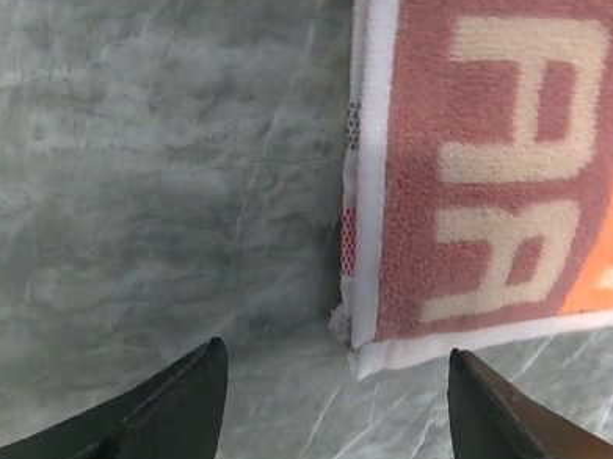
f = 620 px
The axial distance from the jaws to the towel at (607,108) is 2 inches.
Relative to the gripper, the towel is on the right.
